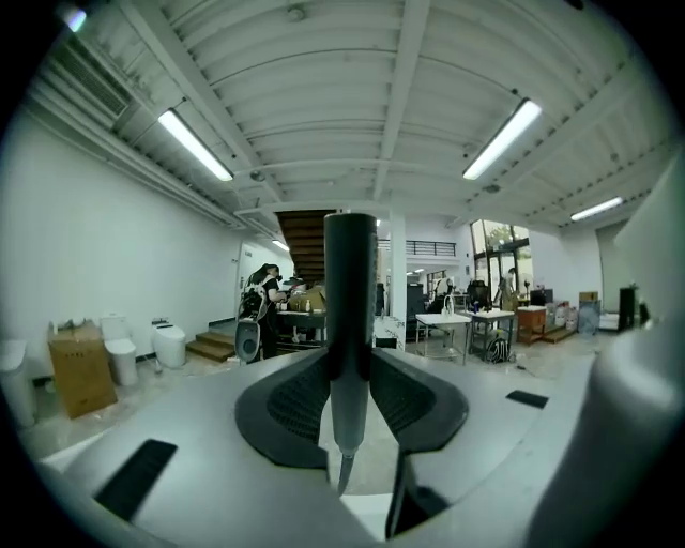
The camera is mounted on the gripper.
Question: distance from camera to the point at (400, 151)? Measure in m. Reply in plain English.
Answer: The point at (400, 151) has a depth from the camera of 1.69 m.

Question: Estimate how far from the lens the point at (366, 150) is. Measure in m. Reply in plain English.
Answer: From where the picture was taken, the point at (366, 150) is about 1.72 m away.

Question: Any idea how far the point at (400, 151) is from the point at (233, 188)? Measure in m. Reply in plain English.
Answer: Straight-line distance, the point at (400, 151) to the point at (233, 188): 2.65 m.

